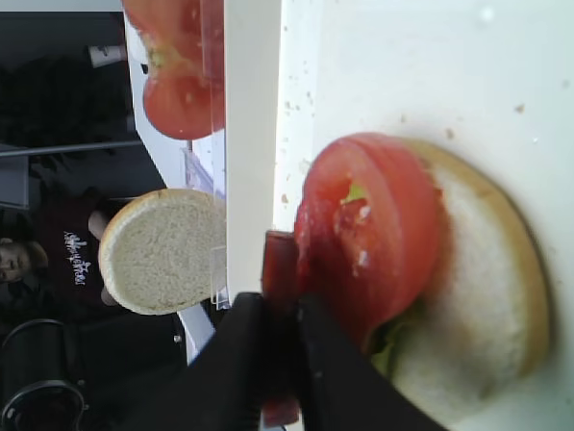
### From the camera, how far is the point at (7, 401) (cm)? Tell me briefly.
Maybe 38.0 centimeters.

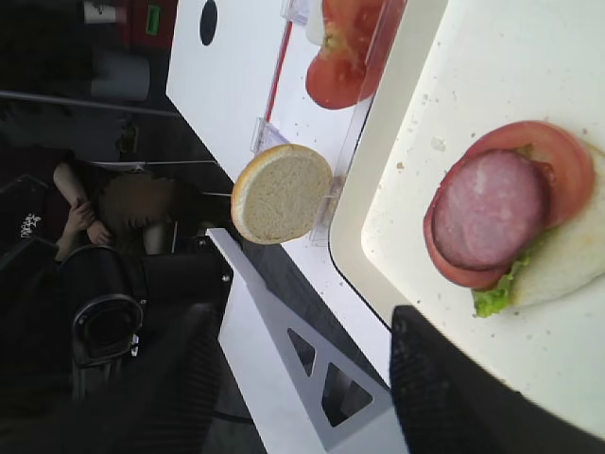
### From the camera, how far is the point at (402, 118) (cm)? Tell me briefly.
Maybe 31.5 centimeters.

